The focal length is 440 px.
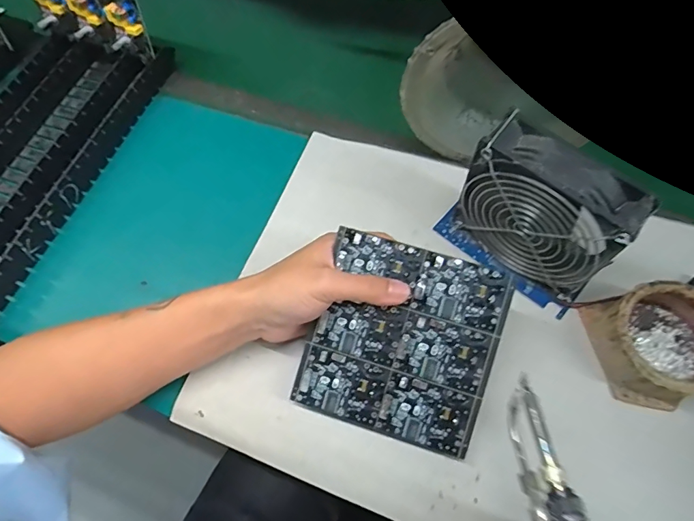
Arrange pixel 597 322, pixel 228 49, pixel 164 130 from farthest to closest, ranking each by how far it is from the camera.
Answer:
1. pixel 228 49
2. pixel 164 130
3. pixel 597 322

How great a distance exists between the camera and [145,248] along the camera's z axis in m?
0.423

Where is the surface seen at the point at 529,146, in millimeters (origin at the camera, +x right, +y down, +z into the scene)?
(132, -82, 316)

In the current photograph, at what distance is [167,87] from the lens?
20.00 inches

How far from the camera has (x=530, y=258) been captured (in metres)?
0.360

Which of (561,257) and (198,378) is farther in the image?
(198,378)

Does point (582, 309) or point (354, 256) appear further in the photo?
point (582, 309)

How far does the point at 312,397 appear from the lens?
0.337 m

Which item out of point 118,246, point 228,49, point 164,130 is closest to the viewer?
point 118,246

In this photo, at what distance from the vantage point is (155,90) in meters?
0.504

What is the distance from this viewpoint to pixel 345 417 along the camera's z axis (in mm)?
334

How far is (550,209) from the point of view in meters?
0.312

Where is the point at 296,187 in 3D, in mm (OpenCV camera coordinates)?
(-50, -73, 439)

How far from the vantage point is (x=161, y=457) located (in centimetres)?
99.0

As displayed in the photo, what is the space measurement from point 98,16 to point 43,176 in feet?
0.588

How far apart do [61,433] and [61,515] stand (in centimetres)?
5.7

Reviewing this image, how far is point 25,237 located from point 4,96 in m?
0.186

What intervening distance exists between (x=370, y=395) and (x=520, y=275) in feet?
0.558

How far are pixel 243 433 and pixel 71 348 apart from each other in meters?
0.144

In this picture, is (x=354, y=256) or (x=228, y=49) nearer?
(x=354, y=256)

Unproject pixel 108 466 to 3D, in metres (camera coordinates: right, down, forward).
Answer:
(-0.532, 0.460, 0.972)

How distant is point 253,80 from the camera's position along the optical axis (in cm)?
51.6

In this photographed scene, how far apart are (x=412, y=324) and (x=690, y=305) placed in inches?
8.67
